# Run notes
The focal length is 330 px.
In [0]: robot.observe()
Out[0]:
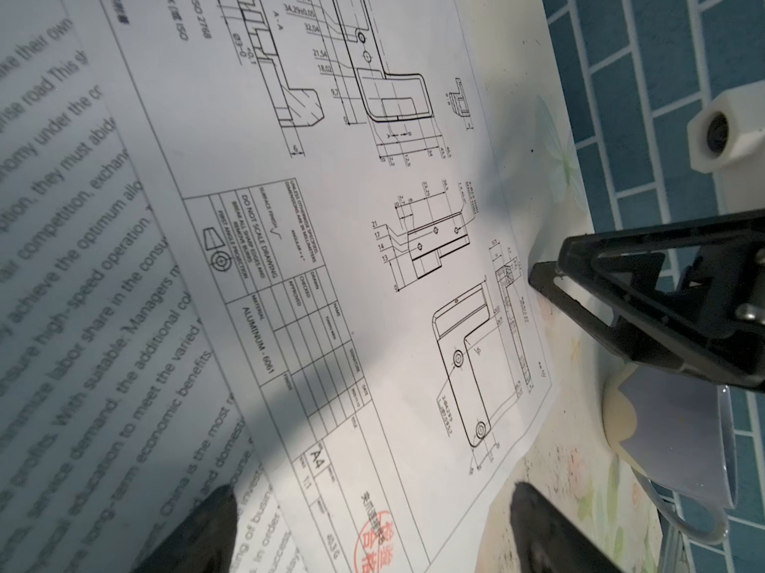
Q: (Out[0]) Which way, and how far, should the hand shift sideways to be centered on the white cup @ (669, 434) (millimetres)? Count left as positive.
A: -245
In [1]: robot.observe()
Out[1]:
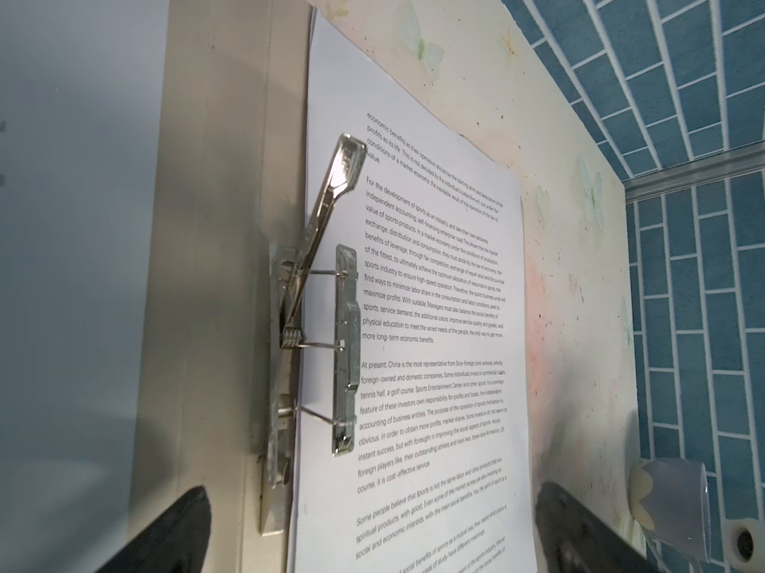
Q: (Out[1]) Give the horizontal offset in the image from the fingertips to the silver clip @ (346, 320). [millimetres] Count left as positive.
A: 8
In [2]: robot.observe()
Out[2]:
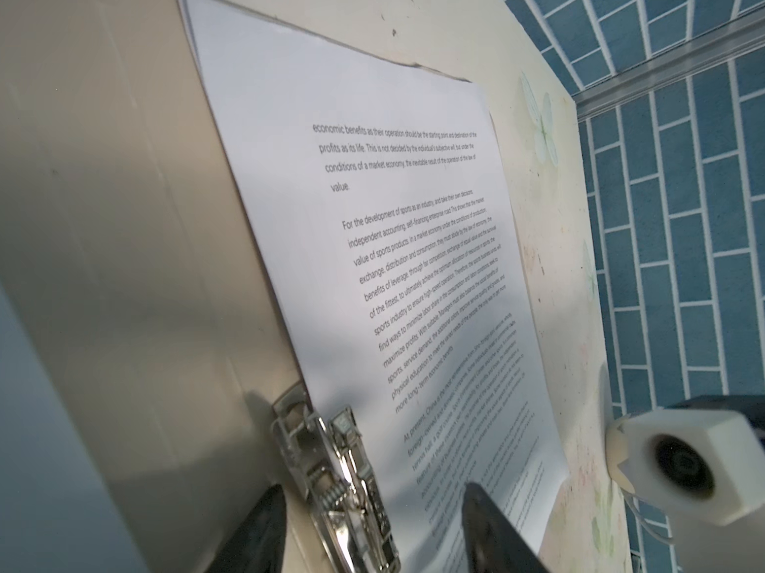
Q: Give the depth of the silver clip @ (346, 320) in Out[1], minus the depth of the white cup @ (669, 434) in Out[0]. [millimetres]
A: -147
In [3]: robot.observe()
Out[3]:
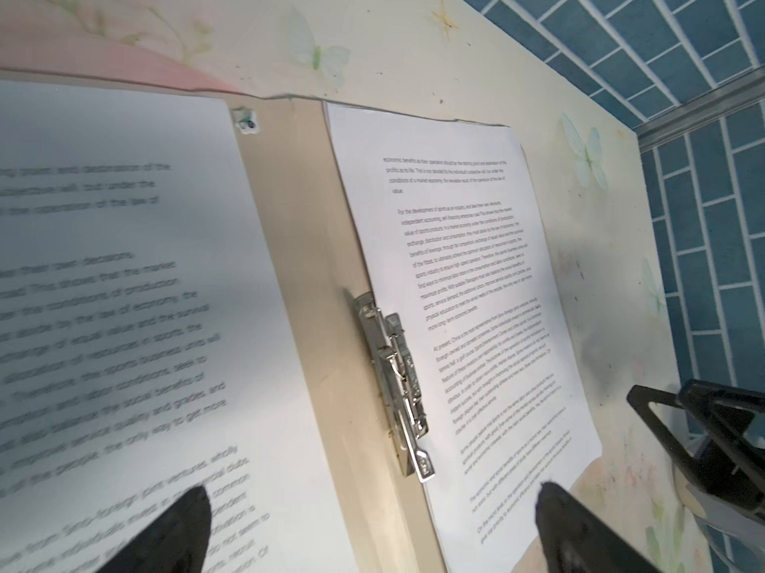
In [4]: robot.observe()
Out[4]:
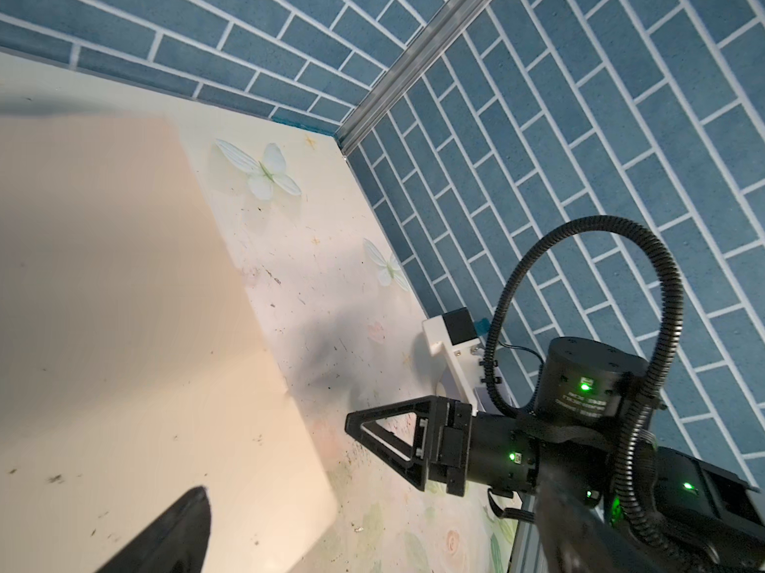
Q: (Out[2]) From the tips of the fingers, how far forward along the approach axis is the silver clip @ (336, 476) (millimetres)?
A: 12
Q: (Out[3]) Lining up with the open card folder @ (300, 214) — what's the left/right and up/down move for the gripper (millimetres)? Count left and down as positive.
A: [36, -48]
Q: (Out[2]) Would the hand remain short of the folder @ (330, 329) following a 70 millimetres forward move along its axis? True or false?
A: false
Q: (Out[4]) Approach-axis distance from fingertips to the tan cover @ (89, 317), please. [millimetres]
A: 152
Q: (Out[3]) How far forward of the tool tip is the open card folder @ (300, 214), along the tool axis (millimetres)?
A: 117
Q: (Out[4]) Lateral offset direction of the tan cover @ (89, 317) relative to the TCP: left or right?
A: left
